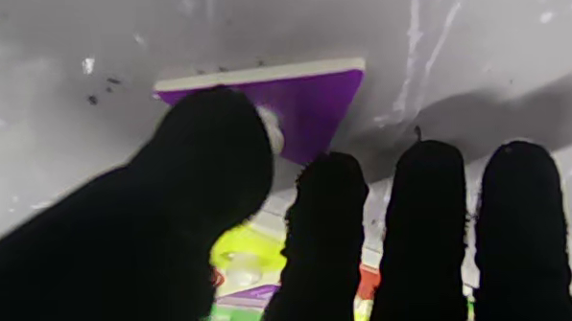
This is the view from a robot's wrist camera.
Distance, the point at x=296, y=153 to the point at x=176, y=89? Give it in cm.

3.5 cm

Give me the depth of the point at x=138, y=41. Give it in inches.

4.3 in

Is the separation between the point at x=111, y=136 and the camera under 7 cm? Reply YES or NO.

NO

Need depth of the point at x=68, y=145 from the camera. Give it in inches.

5.9 in

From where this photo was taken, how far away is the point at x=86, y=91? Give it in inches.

5.0 in

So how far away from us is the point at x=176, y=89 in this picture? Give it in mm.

120 mm

